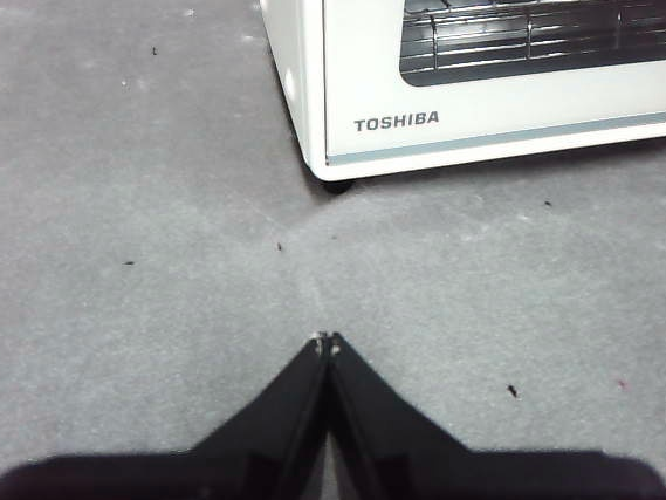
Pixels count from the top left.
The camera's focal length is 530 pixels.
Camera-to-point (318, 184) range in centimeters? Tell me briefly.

Roughly 29.7 cm from the viewpoint.

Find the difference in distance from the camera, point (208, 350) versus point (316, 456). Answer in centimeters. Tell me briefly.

11.4 cm.

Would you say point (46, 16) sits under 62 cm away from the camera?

yep

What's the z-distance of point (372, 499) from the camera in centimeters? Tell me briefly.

7.5 cm, roughly.

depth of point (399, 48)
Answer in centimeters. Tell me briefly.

Roughly 22.4 cm from the viewpoint.

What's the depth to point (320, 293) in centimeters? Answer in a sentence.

I'd say 24.1 cm.

